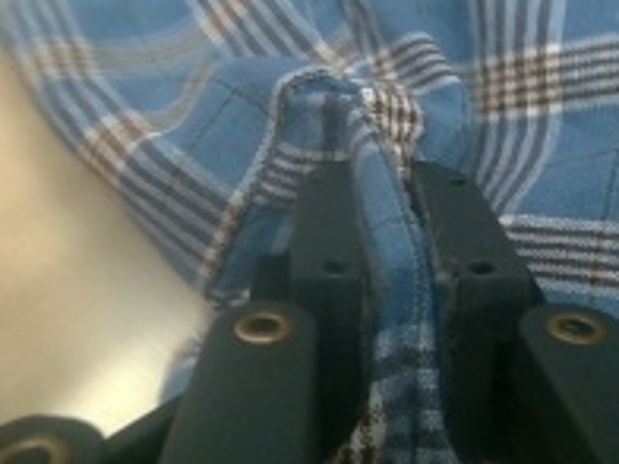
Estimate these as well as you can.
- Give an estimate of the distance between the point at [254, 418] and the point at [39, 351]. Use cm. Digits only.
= 11.5
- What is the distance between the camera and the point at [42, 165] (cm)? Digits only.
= 17.6
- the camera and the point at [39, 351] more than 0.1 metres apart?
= yep
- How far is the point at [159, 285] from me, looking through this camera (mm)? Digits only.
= 164
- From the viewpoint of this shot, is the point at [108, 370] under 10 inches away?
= yep
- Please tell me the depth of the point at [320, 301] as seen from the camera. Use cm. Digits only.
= 8.1
